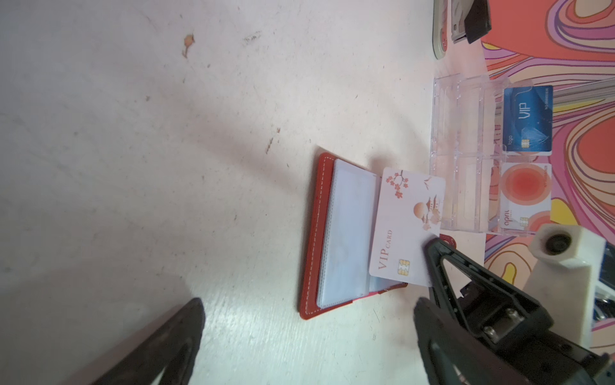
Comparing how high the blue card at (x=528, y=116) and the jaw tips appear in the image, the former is higher.
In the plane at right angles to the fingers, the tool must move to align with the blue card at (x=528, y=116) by 30.1 cm to the right and 4.0 cm up.
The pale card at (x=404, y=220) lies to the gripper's right.
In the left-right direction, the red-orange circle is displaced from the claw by 29.5 cm to the right.
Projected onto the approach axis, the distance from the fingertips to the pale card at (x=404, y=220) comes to 8.9 cm.
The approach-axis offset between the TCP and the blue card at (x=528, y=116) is 23.5 cm.
